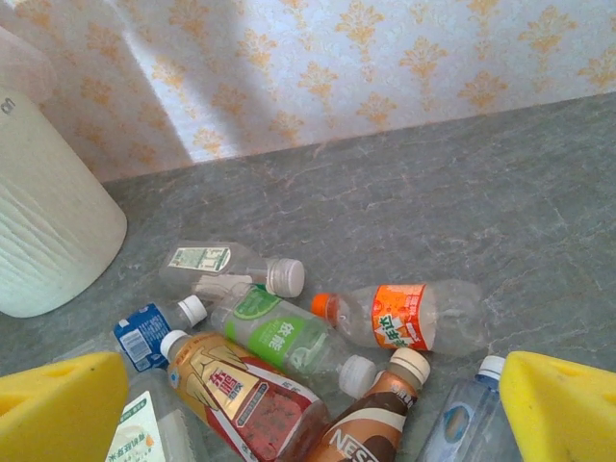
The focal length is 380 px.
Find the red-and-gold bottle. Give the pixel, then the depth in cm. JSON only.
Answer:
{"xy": [235, 390], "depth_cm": 29.6}

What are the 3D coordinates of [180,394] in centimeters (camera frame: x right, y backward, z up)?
(-11.5, -32.7, -14.5)

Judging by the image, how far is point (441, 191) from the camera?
0.457 metres

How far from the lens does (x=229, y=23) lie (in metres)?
0.486

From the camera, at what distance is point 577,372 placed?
78 millimetres

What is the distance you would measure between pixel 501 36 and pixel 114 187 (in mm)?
673

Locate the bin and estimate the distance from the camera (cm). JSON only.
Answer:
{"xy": [49, 221], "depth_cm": 45.9}

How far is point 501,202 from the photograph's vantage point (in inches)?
16.50

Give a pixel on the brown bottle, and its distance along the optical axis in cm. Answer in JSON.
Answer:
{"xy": [357, 438], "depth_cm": 25.9}

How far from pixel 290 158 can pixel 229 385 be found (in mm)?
378

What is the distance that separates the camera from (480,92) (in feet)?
1.668

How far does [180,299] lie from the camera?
1.534ft

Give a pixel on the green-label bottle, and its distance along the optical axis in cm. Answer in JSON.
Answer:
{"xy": [276, 338], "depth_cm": 32.7}

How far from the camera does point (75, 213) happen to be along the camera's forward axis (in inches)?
19.44

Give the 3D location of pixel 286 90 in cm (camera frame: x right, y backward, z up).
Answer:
(-3.7, -54.7, 19.9)

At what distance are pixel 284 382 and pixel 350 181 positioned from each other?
300 millimetres

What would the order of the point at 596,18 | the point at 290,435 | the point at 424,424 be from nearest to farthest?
the point at 290,435, the point at 424,424, the point at 596,18

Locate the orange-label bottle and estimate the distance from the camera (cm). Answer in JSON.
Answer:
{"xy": [399, 318], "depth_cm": 30.7}

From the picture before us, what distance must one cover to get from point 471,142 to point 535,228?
15.9cm

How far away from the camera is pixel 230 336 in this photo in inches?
13.81

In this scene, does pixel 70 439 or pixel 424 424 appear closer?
pixel 70 439

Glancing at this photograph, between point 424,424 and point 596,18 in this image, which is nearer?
point 424,424
